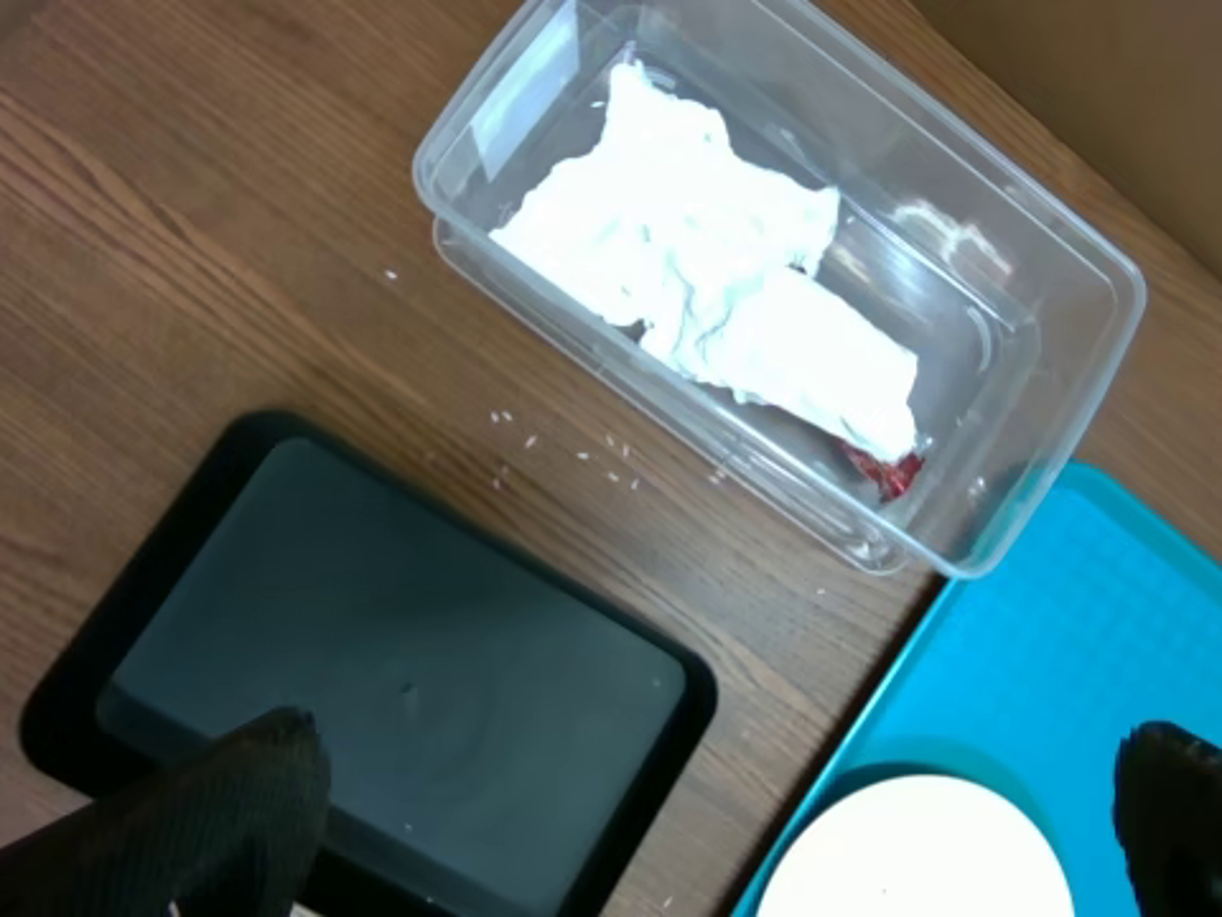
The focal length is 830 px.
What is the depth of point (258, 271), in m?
0.425
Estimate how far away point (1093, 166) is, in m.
0.535
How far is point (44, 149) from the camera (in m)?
0.410
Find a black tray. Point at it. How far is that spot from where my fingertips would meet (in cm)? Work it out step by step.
Where the fingertips would meet: pixel (720, 754), depth: about 9.5 cm
Black tray: pixel (311, 594), depth: about 41.5 cm
Forward = object depth - fingertip depth = 41.5 - 9.5 = 32.0 cm
Right of the fingertips: about -20.9 cm
Down from the fingertips: about 3.3 cm
Distance = sqrt(forward^2 + right^2 + down^2) = sqrt(32.0^2 + (-20.9)^2 + 3.3^2) = 38.4 cm
